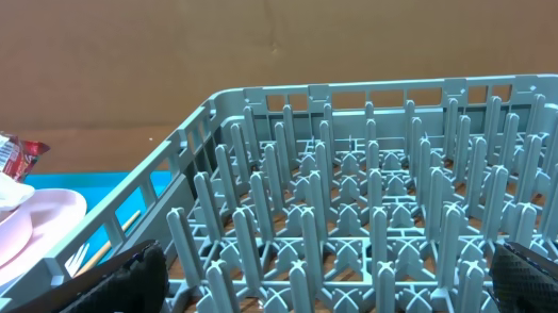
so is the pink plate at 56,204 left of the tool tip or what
yes
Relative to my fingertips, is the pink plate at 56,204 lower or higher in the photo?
higher
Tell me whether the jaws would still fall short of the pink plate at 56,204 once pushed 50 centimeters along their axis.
no
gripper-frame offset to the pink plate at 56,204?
left by 32.2 centimeters; down by 17.3 centimeters; forward by 25.6 centimeters
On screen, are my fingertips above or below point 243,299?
above
